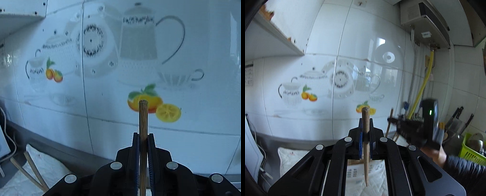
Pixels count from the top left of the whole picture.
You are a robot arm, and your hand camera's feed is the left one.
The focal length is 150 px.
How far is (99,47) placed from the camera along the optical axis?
0.266 meters

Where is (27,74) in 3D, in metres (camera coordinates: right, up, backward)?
(-0.287, 0.071, -0.380)

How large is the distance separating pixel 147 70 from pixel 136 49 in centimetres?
4.2

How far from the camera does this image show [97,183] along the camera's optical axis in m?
0.064

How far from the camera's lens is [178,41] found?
21.0 centimetres

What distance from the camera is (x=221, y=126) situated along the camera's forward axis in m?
0.218

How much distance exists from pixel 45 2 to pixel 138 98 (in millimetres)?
338

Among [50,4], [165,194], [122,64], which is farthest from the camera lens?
[50,4]

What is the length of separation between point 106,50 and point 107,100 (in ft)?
0.320

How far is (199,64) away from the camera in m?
0.206

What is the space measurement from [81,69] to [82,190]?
260 millimetres

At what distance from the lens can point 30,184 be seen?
0.348m

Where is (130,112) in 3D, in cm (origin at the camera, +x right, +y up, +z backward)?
(1.9, -2.7, -28.0)

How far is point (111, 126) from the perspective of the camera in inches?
12.17

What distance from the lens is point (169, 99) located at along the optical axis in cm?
24.4

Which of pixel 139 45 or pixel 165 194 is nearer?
pixel 165 194

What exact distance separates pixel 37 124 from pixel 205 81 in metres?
0.490

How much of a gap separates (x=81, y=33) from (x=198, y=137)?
31.0 cm

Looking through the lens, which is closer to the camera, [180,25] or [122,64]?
[180,25]

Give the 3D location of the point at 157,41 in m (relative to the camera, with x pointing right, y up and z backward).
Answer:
(0.058, 0.093, -0.224)

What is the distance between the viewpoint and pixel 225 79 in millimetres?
195

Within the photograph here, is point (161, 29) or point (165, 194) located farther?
point (161, 29)

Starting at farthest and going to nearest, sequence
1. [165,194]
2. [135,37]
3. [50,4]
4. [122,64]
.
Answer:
[50,4] > [122,64] > [135,37] > [165,194]
